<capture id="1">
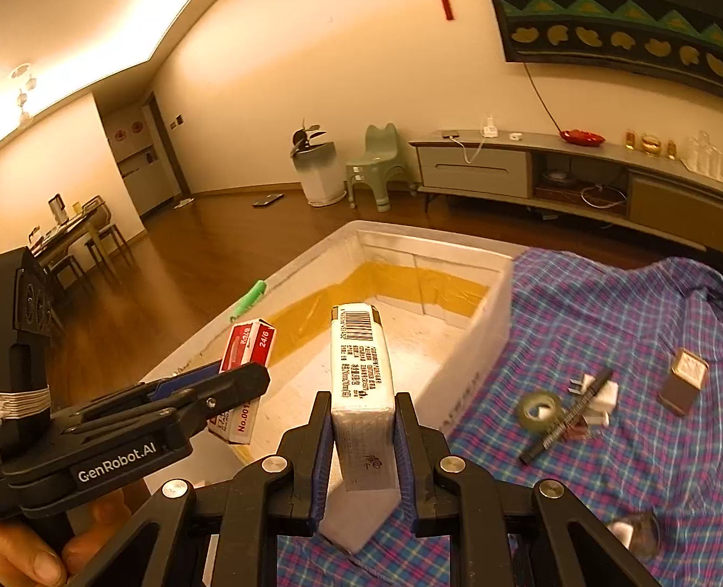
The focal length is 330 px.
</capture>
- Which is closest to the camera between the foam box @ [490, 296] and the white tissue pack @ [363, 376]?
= white tissue pack
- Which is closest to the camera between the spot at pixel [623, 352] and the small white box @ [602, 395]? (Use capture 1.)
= small white box @ [602, 395]
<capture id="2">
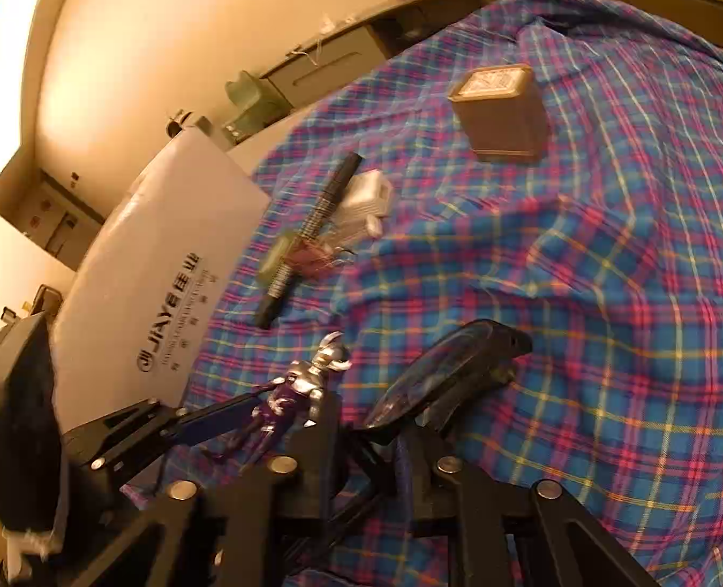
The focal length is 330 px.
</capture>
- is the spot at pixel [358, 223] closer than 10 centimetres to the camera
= no
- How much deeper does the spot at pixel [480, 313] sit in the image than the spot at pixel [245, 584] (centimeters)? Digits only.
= 10.8
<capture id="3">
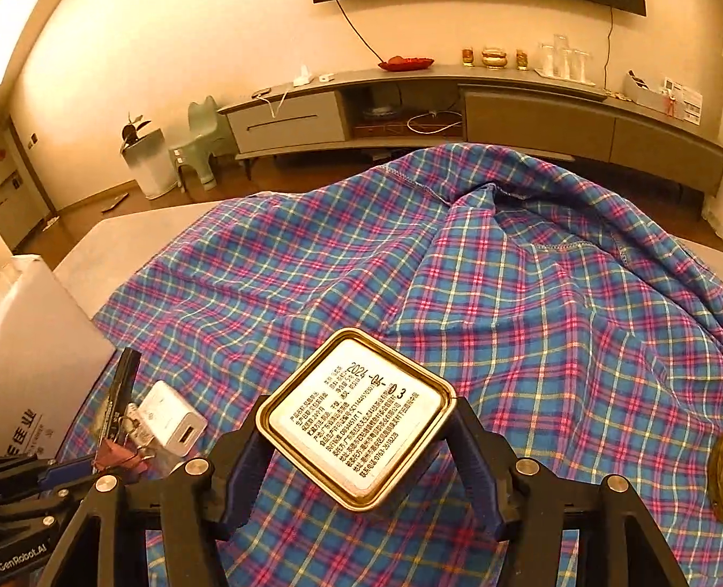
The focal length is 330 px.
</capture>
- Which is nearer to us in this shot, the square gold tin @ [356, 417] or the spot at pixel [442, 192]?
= square gold tin @ [356, 417]
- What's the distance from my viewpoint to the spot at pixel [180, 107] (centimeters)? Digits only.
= 172.1
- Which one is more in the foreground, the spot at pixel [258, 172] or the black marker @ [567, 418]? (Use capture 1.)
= black marker @ [567, 418]
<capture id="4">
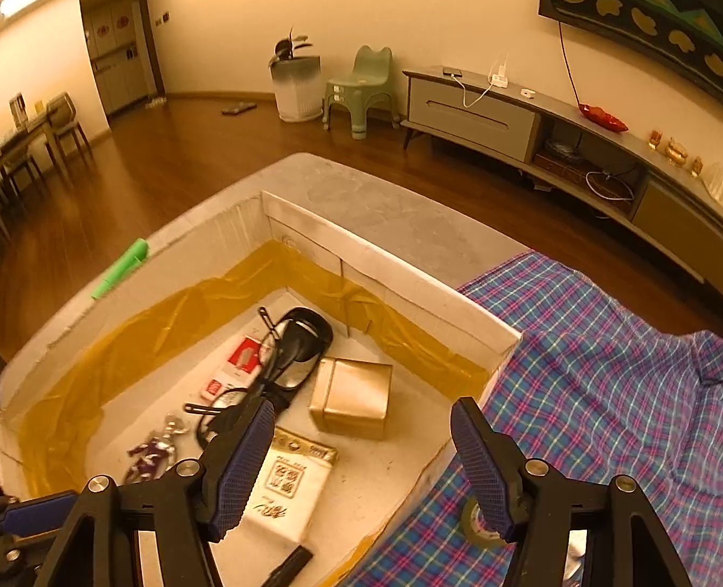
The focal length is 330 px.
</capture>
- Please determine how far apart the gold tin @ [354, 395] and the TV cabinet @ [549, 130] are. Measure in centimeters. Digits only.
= 152.2
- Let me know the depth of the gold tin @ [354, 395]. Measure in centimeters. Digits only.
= 21.5
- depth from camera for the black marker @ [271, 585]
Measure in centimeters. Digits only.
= 15.2
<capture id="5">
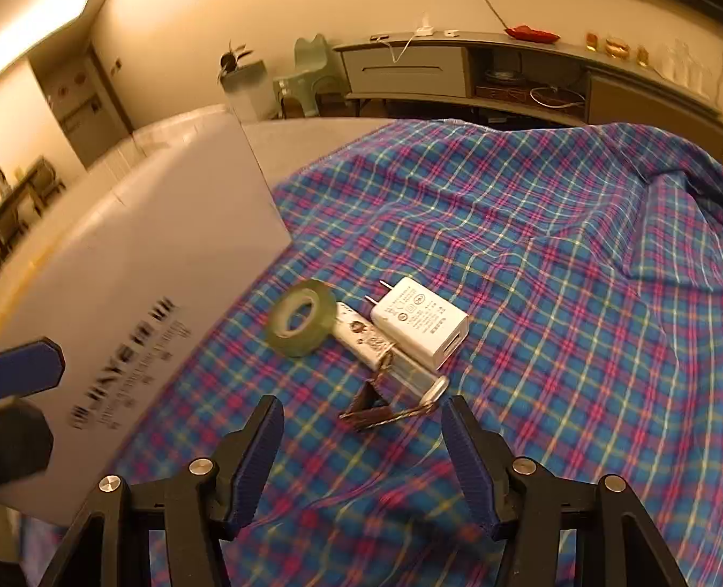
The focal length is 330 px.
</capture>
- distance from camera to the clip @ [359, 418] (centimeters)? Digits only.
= 15.1
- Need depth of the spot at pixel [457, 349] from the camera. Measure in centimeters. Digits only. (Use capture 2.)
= 10.9
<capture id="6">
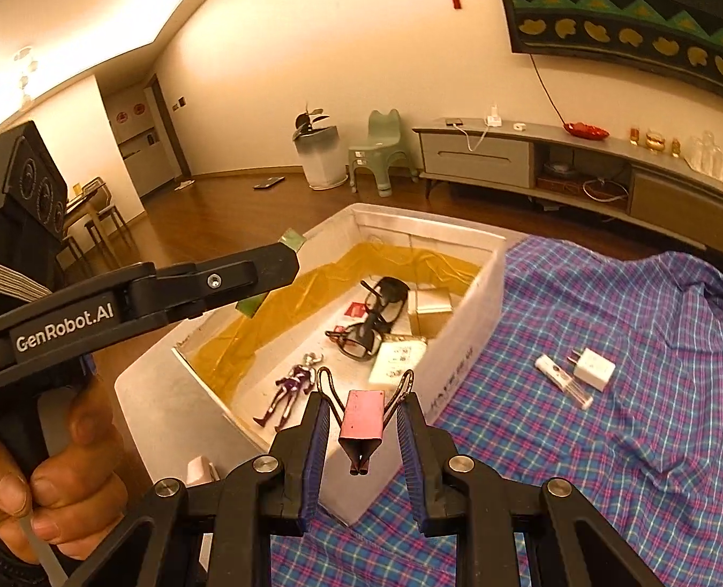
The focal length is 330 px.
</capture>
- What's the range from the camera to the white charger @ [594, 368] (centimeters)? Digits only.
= 28.4
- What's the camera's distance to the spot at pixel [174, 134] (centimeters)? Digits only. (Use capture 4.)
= 218.9
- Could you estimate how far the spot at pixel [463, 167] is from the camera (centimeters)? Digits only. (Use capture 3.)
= 26.4
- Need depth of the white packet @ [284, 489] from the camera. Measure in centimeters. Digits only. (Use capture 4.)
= 18.8
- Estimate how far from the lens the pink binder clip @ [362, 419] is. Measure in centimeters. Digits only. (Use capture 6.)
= 11.3
